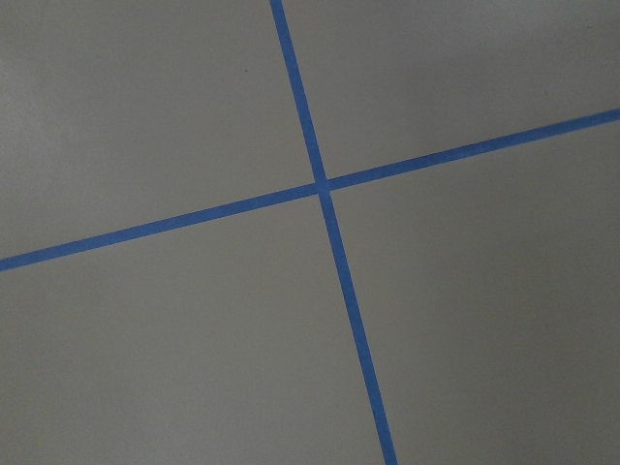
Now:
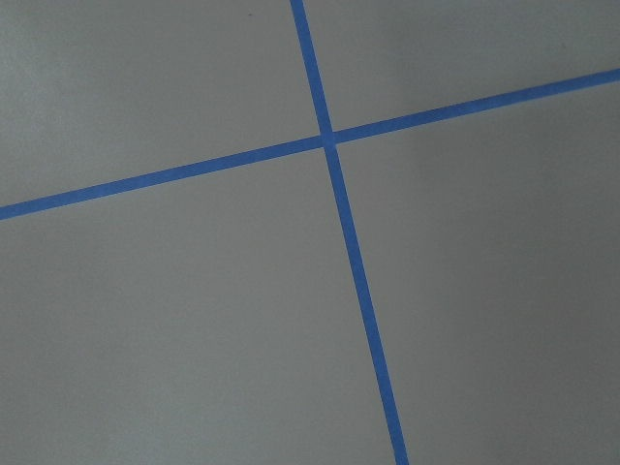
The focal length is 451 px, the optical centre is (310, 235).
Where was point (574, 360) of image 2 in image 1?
[565, 393]
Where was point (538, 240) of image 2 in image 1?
[525, 278]
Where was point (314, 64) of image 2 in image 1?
[308, 115]
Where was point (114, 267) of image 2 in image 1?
[121, 313]
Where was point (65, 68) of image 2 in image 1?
[72, 123]
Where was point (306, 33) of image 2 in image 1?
[300, 86]
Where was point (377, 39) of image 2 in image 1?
[367, 90]
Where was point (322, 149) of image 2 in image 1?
[317, 196]
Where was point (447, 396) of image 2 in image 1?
[443, 431]
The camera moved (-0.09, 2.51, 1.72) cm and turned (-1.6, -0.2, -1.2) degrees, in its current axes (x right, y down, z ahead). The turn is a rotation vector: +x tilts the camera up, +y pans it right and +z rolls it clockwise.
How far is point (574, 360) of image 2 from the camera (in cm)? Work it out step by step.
Match in image 1: (565, 393)
Lens distortion: small
With the camera's turn undone = (565, 393) rotated by (1.6, 0.2, 1.2) degrees = (561, 385)
Shift in y = 385 - 360 = 25 px
Pixels from centre = 385 - 235 = 150 px
Depth = (focal length * move down - pixels from centre * move ahead) / shift = (451 * 2.51 - 150 * 1.72) / 25 = (1132.01 - 258) / 25 = 874.01 / 25 = 35.0 cm
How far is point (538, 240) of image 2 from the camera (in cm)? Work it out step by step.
Match in image 1: (525, 278)
Lens distortion: small
With the camera's turn undone = (525, 278) rotated by (1.6, 0.2, 1.2) degrees = (526, 270)
Shift in y = 270 - 240 = 30 px
Pixels from centre = 270 - 235 = 35 px
Depth = (focal length * move down - pixels from centre * move ahead) / shift = (451 * 2.51 - 35 * 1.72) / 30 = (1132.01 - 60.2) / 30 = 1071.81 / 30 = 35.7 cm
